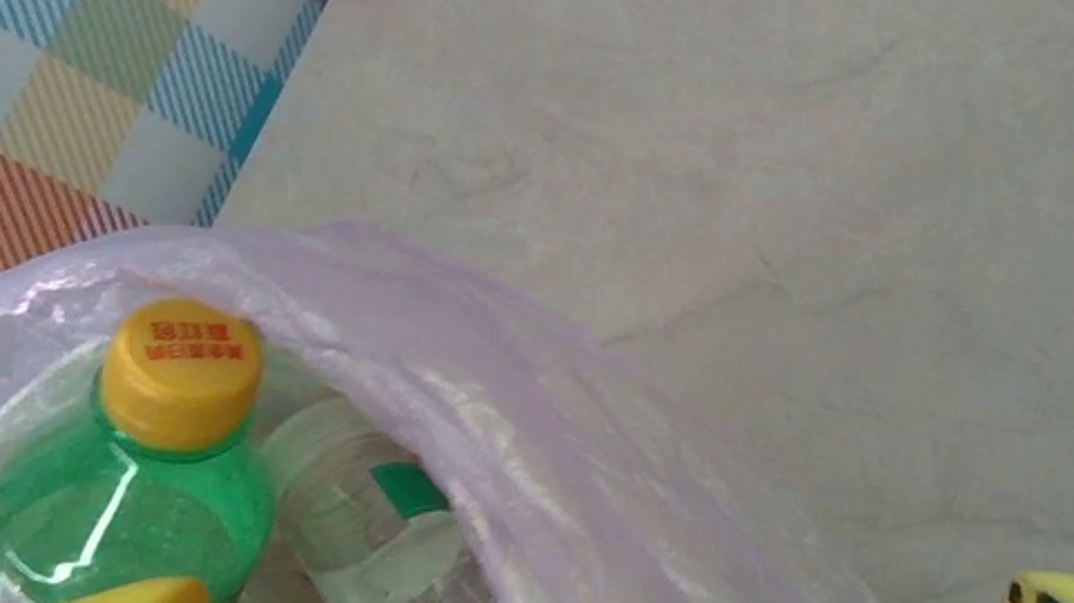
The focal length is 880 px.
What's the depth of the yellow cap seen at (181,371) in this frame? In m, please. Close to 0.173 meters.
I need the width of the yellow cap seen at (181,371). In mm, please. Just about 28 millimeters.
